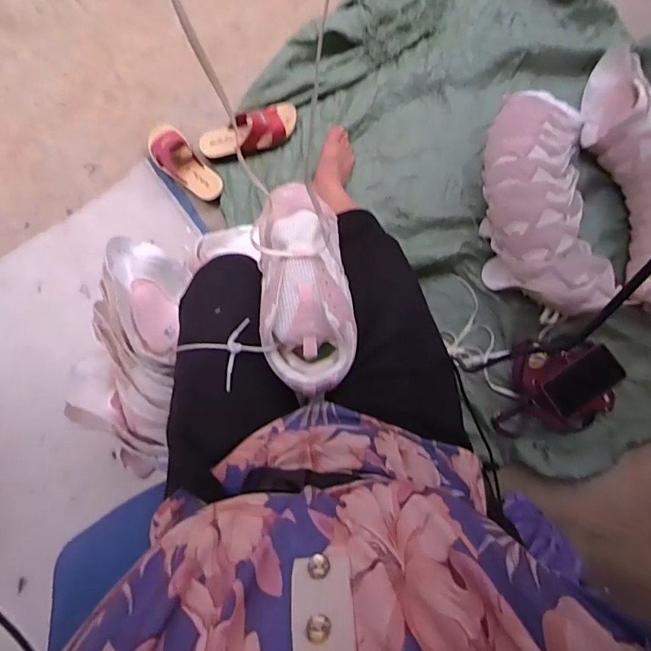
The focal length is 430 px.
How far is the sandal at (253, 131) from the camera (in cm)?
97.0
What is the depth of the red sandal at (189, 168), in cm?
94.7
